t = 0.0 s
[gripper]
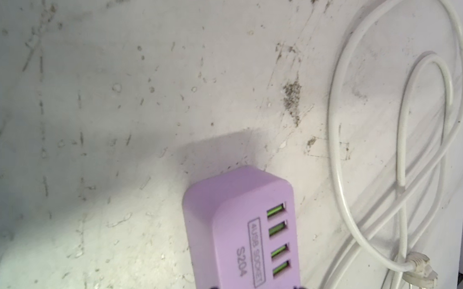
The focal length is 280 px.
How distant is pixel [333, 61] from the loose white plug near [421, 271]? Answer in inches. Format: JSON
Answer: {"result_in": 9.0}
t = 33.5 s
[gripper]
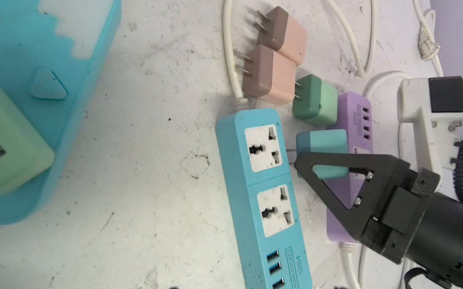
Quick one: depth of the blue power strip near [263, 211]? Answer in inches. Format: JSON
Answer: {"result_in": 8.8}
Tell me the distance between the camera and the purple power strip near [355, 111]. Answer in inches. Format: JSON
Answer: {"result_in": 12.3}
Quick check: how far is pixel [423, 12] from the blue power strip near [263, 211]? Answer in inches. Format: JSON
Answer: {"result_in": 22.7}
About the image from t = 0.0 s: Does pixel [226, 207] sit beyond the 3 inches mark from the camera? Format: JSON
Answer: {"result": true}
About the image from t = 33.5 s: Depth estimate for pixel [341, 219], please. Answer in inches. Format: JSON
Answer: {"result_in": 8.2}
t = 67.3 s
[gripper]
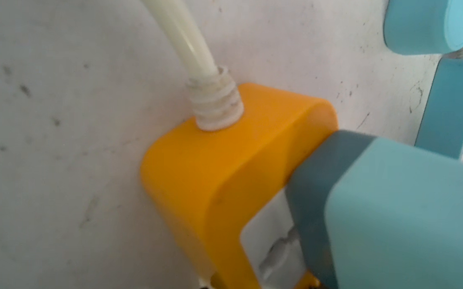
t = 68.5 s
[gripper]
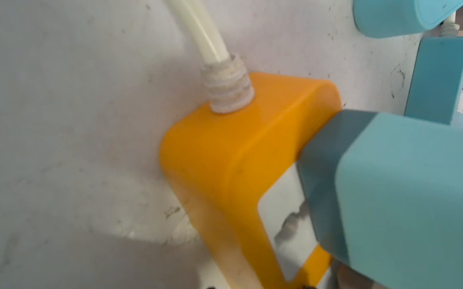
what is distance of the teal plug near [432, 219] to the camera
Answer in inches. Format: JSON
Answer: {"result_in": 2.0}
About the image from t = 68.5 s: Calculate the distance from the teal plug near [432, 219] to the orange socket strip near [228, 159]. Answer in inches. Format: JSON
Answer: {"result_in": 1.7}
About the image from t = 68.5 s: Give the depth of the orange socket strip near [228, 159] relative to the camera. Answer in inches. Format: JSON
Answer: {"result_in": 2.5}
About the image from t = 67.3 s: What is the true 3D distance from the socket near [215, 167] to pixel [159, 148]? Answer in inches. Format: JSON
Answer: {"result_in": 0.9}
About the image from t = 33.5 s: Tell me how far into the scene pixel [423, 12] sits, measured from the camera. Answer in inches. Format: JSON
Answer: {"result_in": 21.3}
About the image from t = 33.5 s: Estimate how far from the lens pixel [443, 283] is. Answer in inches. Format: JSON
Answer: {"result_in": 7.5}
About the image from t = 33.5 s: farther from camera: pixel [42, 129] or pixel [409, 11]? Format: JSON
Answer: {"result": "pixel [409, 11]"}
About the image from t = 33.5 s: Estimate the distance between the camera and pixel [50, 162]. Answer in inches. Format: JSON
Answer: {"result_in": 5.3}
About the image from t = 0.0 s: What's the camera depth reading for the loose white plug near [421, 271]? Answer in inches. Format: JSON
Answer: {"result_in": 10.5}
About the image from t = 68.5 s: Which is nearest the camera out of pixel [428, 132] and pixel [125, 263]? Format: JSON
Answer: {"result": "pixel [428, 132]"}
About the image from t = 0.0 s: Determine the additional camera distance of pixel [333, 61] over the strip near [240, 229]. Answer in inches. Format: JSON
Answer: {"result_in": 2.4}
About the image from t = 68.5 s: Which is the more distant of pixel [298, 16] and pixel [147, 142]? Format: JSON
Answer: {"result": "pixel [298, 16]"}
